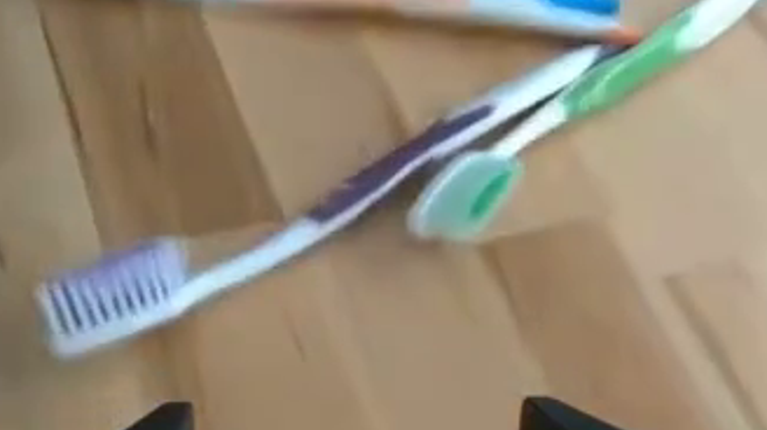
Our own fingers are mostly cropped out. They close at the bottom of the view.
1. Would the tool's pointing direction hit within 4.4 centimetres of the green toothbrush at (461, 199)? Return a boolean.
True
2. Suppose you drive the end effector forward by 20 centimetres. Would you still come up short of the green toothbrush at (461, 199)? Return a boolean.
False
